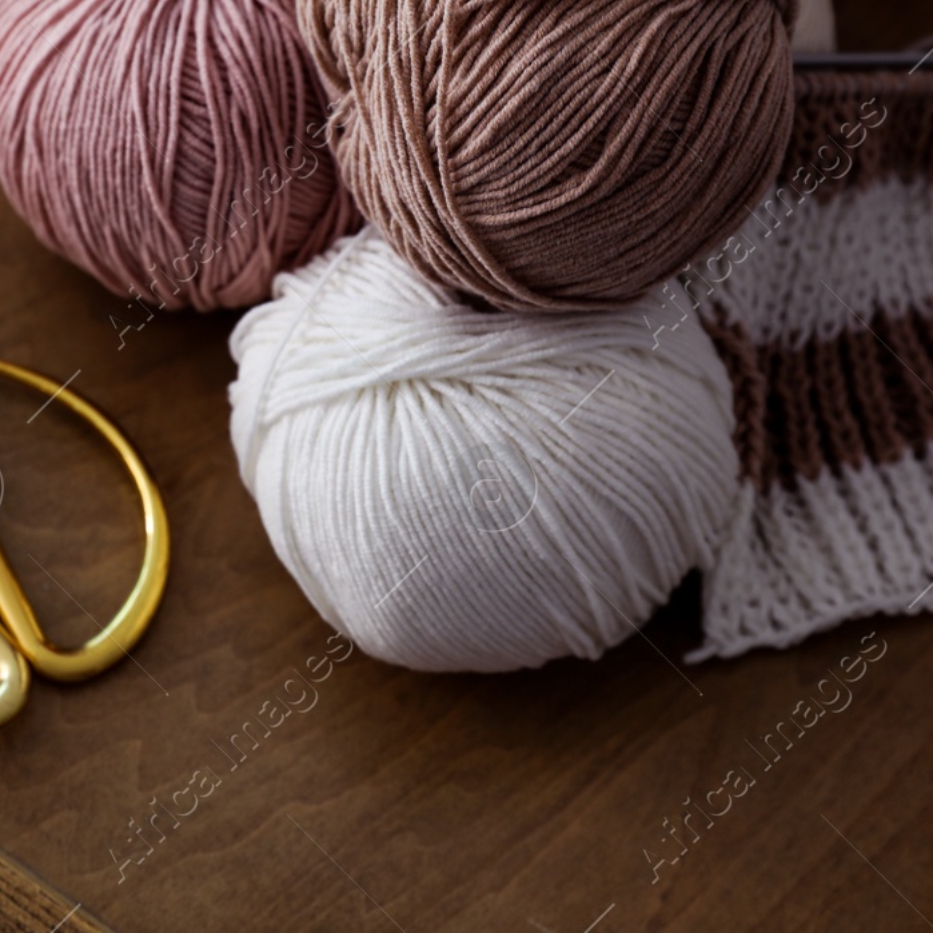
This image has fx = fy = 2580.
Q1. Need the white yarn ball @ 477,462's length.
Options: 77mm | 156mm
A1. 77mm

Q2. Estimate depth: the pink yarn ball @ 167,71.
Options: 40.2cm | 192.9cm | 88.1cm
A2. 40.2cm

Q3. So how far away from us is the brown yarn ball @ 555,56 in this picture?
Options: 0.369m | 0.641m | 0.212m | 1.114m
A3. 0.369m

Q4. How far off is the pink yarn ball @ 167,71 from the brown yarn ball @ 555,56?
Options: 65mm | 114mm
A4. 65mm

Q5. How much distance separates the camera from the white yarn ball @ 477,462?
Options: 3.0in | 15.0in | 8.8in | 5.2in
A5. 15.0in

